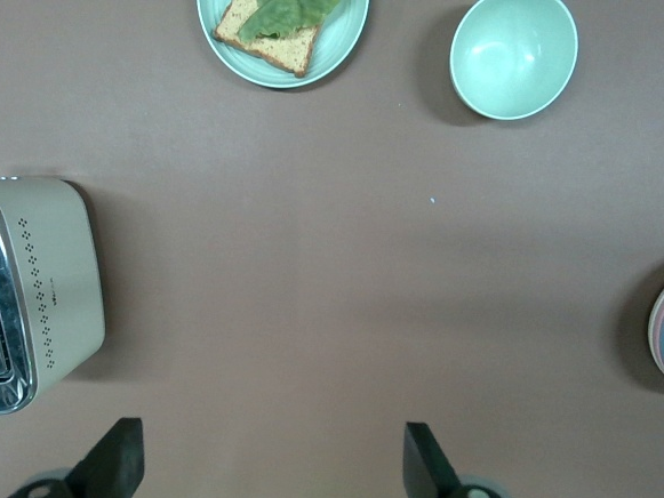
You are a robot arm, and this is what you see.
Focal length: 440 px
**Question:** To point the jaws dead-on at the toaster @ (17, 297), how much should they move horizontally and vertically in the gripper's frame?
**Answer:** 27.6cm to the left; 1.9cm up

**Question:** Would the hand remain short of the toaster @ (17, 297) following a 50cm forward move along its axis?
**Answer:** nope

